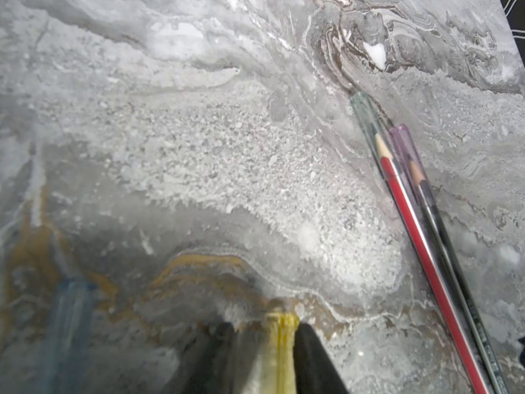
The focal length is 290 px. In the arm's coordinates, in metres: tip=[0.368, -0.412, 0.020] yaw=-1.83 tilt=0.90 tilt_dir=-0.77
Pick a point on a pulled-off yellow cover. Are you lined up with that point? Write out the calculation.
Pulled-off yellow cover: at (281, 364)
Spot straight below the gripper: (260, 341)
Offset right in the picture ≈ 0.009 m
Offset up in the picture ≈ -0.007 m
Picture right, in the arm's axes = (cos(yaw), sin(yaw)) = (cos(-1.83), sin(-1.83)) = (-0.256, -0.967)
Picture up, in the arm's axes = (-sin(yaw), cos(yaw)) = (0.967, -0.256)
Move = offset right * picture right + offset up * picture up = 0.009 * (-0.256, -0.967) + (-0.007) * (0.967, -0.256) = (-0.009, -0.007) m
New position = tip + move = (0.368, -0.412) + (-0.009, -0.007) = (0.359, -0.419) m
Length of the move = sqrt((-0.009)^2 + (-0.007)^2) = 0.011 m
Lined up (within 0.02 m)? 0.011 < 0.02, so yes
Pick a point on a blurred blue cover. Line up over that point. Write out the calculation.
Blurred blue cover: at (66, 338)
Spot straight below the gripper: (260, 341)
Offset right in the picture ≈ -0.056 m
Offset up in the picture ≈ 0.007 m
Picture right, in the arm's axes = (cos(yaw), sin(yaw)) = (cos(-1.83), sin(-1.83)) = (-0.256, -0.967)
Picture up, in the arm's axes = (-sin(yaw), cos(yaw)) = (0.967, -0.256)
Move = offset right * picture right + offset up * picture up = -0.056 * (-0.256, -0.967) + 0.007 * (0.967, -0.256) = (0.021, 0.052) m
New position = tip + move = (0.368, -0.412) + (0.021, 0.052) = (0.389, -0.360) m
Length of the move = sqrt(0.021^2 + 0.052^2) = 0.056 m
Already lined up (within 0.02 m)? 0.056 >= 0.02, so no
